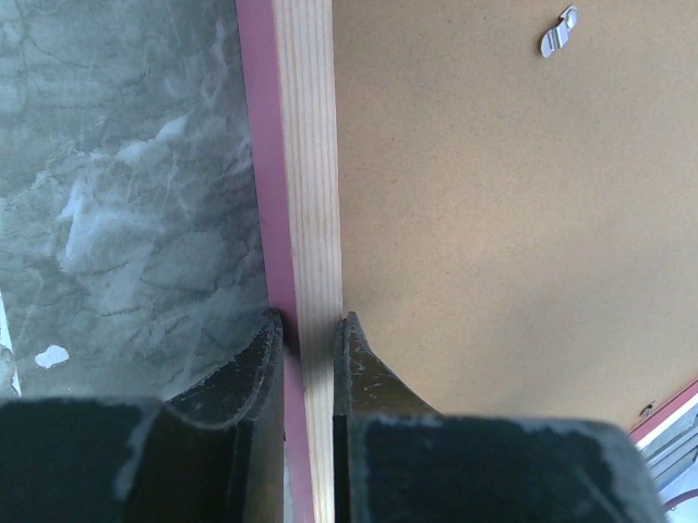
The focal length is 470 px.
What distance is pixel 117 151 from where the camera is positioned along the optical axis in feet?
0.360

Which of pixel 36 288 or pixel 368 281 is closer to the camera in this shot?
pixel 36 288

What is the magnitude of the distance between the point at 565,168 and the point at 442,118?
8.0 centimetres

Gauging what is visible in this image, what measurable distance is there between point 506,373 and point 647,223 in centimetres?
12.4

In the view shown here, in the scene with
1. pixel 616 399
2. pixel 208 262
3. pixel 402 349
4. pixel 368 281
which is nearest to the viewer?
pixel 208 262

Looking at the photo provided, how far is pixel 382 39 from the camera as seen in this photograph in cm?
13.2

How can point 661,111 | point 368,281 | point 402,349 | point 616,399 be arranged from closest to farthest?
point 368,281, point 402,349, point 661,111, point 616,399

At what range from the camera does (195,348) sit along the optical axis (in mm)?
140

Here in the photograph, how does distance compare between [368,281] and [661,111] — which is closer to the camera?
[368,281]

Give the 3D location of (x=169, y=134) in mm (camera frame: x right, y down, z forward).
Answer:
(-44, -31, 115)

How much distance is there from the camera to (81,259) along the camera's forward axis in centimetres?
11.4

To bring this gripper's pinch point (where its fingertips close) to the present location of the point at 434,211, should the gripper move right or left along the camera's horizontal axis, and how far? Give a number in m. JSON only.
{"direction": "right", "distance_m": 0.040}

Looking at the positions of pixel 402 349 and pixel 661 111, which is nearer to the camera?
pixel 402 349

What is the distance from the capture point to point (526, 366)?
0.243 meters

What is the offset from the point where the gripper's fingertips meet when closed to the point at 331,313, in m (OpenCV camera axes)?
(0.004, -0.002, -0.002)

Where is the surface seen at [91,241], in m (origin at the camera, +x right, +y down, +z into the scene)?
(-0.063, -0.005, 0.113)

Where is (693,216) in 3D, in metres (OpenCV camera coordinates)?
(0.218, -0.029, 0.301)

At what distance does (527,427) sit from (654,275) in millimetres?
321

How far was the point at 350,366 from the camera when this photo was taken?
97 millimetres

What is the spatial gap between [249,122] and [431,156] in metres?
0.064

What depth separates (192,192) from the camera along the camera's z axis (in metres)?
0.123

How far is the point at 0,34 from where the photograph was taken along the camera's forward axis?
3.56 inches

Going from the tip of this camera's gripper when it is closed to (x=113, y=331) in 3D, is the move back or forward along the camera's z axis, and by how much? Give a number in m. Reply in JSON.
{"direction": "back", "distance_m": 0.025}

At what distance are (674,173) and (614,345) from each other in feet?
0.361

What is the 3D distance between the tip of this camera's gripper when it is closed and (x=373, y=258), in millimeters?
28

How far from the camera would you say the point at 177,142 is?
0.117 m

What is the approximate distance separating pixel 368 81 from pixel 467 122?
0.045 meters
